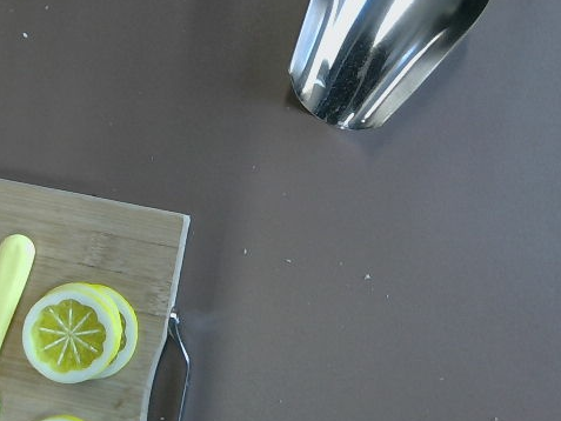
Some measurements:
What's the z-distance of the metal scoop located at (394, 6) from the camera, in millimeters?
321 millimeters.
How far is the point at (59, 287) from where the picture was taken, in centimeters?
33.3 centimeters.
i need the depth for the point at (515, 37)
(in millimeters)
343 millimeters.
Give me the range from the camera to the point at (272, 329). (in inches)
14.0 inches.
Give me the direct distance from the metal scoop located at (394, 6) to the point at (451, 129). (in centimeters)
8.5 centimeters.
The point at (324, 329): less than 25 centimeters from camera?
No.
